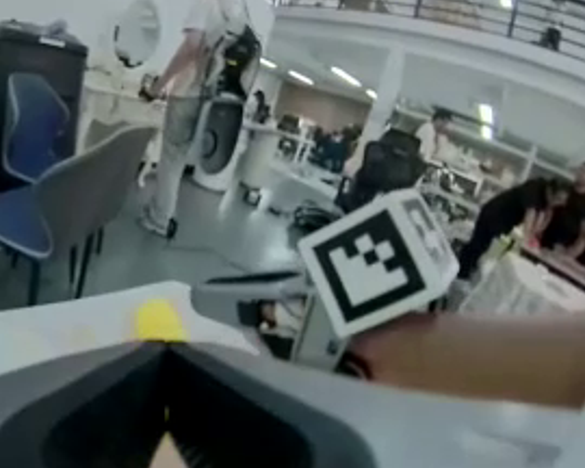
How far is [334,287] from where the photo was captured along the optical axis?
0.199 metres

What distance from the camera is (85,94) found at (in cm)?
175.6

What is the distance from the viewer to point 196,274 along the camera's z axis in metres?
1.821

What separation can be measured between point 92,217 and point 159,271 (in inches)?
35.01

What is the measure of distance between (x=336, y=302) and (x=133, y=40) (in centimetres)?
284.0

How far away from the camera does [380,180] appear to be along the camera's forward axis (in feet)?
9.074

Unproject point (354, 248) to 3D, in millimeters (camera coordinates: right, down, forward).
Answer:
(35, 8, 198)

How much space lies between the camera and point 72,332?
0.329m

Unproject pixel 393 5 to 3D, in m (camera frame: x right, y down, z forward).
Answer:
(1.788, -3.315, 4.538)

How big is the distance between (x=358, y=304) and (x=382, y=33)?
536.7 cm

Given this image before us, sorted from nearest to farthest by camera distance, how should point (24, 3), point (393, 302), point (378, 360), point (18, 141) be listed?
point (393, 302), point (378, 360), point (18, 141), point (24, 3)

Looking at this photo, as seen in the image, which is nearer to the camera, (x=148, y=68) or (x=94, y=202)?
(x=94, y=202)

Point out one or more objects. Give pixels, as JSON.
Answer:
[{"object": "cob", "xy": [159, 321]}]

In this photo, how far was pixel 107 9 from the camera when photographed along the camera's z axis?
1.836 metres

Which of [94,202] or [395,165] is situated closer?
[94,202]

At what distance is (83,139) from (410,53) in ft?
14.480

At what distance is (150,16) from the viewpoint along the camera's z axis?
217.6cm

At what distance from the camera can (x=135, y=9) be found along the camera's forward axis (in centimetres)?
203.0
